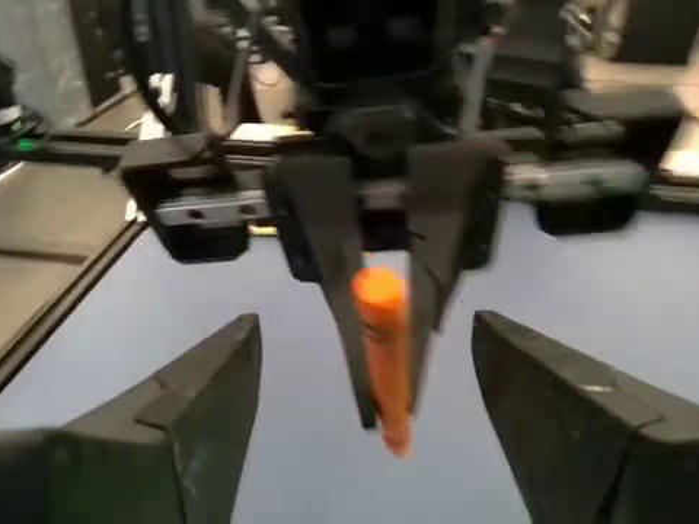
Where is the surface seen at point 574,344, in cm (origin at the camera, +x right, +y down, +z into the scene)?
(15.1, 5.5, 32.8)

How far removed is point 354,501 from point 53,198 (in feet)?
7.59

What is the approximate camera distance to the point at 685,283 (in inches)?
15.60

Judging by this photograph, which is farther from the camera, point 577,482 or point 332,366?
point 332,366

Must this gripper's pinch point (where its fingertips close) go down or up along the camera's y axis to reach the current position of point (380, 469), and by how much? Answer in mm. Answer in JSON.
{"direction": "down", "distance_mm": 87}

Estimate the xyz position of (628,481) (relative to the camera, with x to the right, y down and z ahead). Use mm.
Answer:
(36, 29, 64)

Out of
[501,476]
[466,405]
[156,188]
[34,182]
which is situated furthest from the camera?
[34,182]

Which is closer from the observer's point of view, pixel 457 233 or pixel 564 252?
pixel 457 233

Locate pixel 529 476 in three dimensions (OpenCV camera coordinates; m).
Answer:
(0.032, 0.039, 0.087)

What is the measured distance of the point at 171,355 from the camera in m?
0.29

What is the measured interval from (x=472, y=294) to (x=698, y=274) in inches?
7.95

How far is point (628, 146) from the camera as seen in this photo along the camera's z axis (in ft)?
0.54

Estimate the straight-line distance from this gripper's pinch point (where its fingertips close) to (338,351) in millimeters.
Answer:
203

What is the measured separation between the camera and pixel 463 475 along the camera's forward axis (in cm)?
24.2

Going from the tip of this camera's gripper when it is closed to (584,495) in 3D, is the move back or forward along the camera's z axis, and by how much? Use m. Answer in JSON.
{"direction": "back", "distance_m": 0.037}

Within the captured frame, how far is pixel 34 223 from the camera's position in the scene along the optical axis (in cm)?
187.1

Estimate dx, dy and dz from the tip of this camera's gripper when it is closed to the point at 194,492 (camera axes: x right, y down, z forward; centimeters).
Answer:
(-2.7, 1.6, -4.1)

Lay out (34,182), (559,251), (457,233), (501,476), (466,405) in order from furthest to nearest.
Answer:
(34,182) → (559,251) → (466,405) → (501,476) → (457,233)

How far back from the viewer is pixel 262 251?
1.306 feet

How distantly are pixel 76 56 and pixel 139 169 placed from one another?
3026 mm

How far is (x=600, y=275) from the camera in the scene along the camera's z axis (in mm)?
399

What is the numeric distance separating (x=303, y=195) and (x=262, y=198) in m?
0.03

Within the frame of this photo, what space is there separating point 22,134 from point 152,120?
0.679 feet

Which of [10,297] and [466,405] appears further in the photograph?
[10,297]

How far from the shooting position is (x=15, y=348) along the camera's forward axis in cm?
28.9

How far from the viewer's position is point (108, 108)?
2.93m

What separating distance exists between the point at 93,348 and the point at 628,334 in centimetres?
36.1
